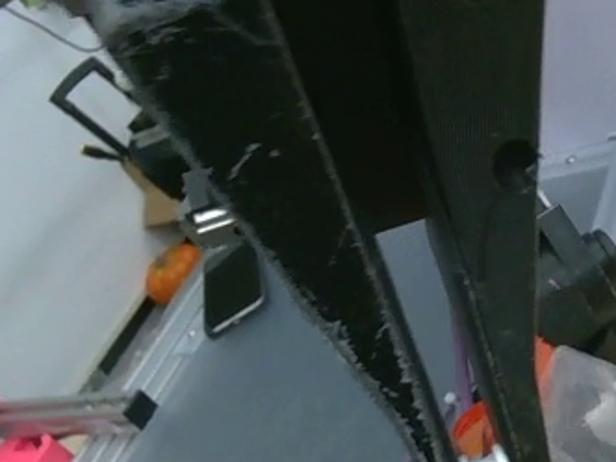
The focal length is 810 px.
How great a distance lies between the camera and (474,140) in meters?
0.125

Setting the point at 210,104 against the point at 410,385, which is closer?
the point at 210,104

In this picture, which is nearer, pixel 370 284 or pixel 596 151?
pixel 370 284

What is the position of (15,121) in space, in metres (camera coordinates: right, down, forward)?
(-0.891, -0.332, 2.823)

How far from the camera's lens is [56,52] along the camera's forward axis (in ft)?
9.768

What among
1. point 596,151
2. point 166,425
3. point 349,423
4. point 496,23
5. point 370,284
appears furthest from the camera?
point 166,425

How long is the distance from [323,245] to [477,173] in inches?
1.07

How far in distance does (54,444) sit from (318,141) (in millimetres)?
804

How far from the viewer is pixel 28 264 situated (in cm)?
277.0

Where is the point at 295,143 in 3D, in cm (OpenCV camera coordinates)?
(-0.1, -1.3, 12.3)

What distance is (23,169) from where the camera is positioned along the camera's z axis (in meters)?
2.813

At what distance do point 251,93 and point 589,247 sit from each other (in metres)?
0.324

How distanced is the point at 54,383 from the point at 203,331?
2.052 meters

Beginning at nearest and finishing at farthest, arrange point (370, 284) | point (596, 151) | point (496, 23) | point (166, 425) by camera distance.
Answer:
point (496, 23)
point (370, 284)
point (596, 151)
point (166, 425)

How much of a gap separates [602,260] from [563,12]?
317mm

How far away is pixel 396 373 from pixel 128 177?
304.5 cm

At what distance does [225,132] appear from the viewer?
0.395ft

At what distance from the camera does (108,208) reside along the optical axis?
302.7 cm

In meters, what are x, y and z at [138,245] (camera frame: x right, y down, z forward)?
(-0.587, 0.062, 3.090)

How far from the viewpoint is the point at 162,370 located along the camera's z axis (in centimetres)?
85.5

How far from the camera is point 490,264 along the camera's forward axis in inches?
5.25

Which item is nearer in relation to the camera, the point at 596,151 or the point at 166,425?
the point at 596,151

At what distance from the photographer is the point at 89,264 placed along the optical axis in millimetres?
2928
